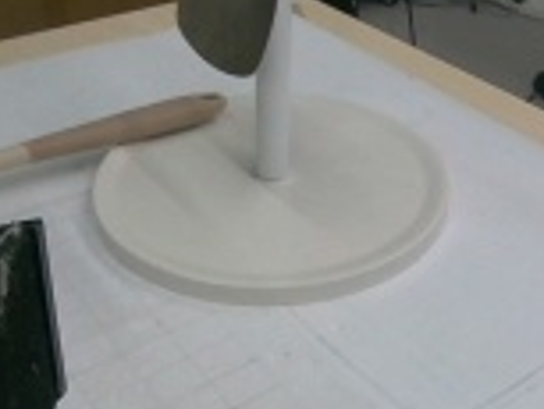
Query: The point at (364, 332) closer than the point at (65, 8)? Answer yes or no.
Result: yes
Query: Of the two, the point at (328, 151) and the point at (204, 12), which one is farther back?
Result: The point at (328, 151) is further away.
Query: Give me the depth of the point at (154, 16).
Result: Its depth is about 73.6cm.
